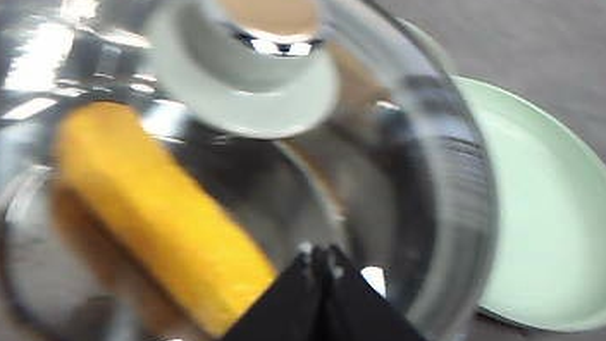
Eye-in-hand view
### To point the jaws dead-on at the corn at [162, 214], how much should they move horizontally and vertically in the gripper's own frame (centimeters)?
Move the gripper 5.9 centimeters to the left and 6.6 centimeters down.

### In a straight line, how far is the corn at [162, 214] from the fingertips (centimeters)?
Around 17.1 centimeters to the corn at [162, 214].

